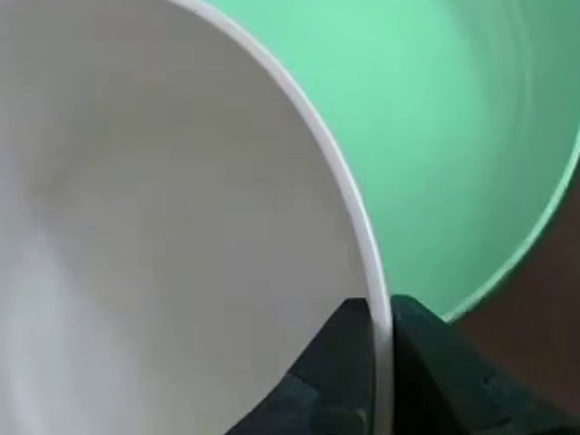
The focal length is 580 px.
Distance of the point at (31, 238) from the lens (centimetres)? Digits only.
19
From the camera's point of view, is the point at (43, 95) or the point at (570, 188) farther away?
point at (570, 188)
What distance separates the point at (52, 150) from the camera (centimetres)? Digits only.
18
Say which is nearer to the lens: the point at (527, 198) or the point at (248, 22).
point at (527, 198)
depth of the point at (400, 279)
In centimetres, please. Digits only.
25
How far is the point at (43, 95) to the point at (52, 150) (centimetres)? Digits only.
2
